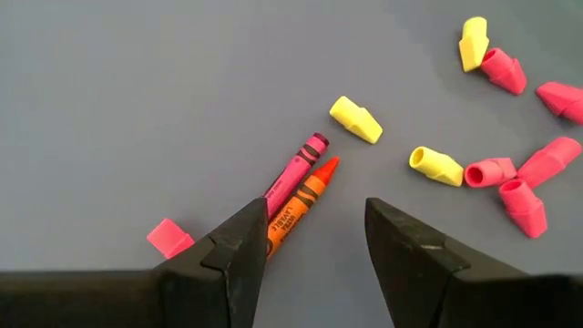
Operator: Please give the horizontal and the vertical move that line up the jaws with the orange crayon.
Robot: 0.2cm to the left, 0.4cm up
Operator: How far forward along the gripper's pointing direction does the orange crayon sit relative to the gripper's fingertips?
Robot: approximately 1.4cm
